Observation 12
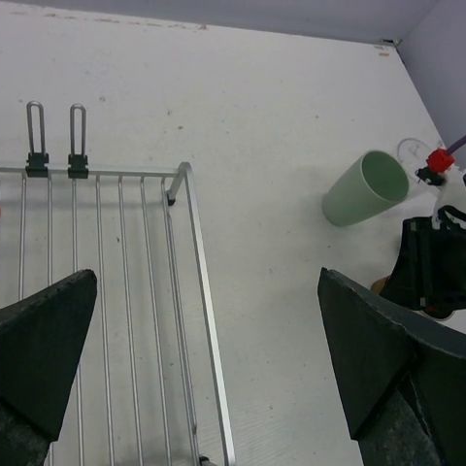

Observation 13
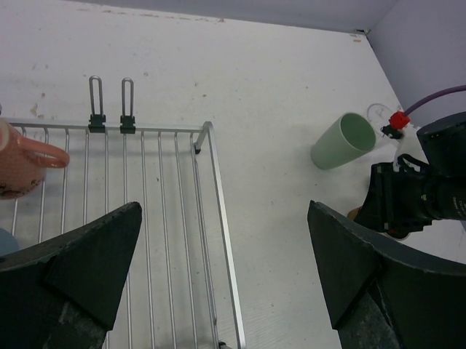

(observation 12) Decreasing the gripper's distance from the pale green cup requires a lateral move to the right.
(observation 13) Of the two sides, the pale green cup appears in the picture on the right.
